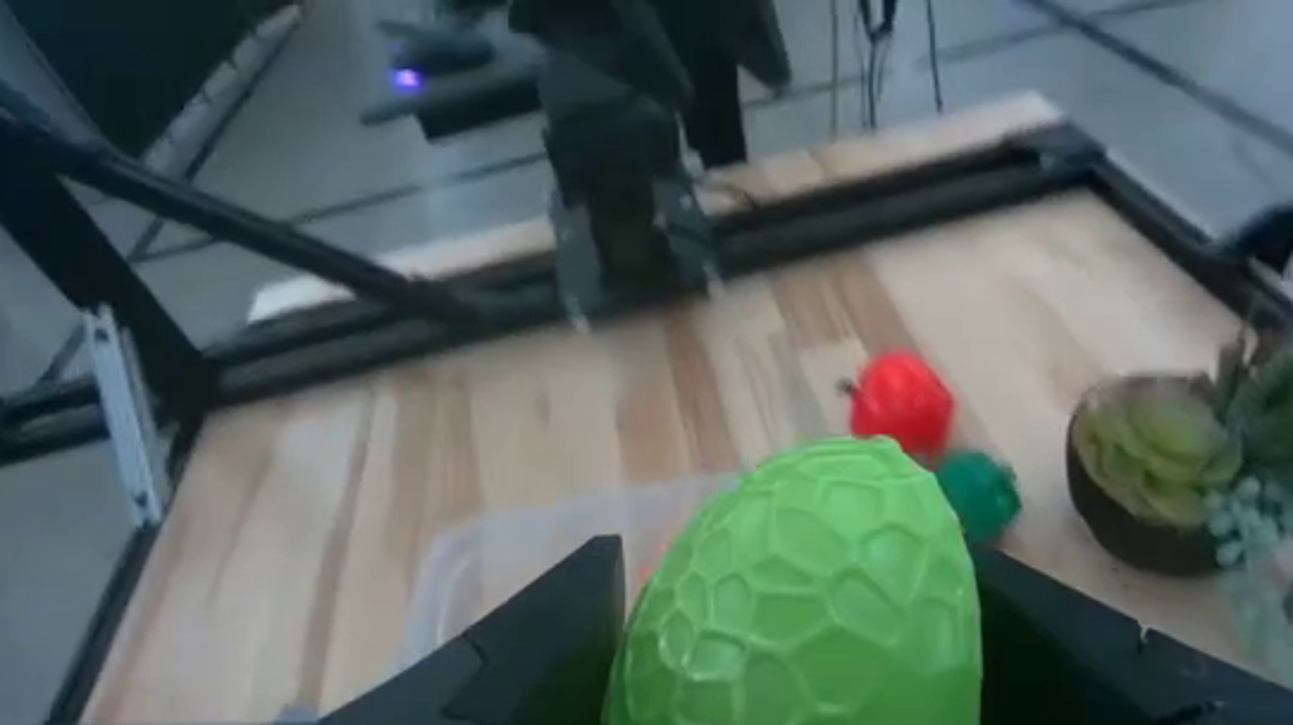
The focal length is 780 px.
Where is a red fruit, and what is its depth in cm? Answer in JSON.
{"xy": [902, 399], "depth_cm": 42.6}
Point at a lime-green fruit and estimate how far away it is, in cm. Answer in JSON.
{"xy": [790, 709], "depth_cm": 7.2}
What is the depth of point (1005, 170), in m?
0.628
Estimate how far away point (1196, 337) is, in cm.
47.9
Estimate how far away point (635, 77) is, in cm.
31.6
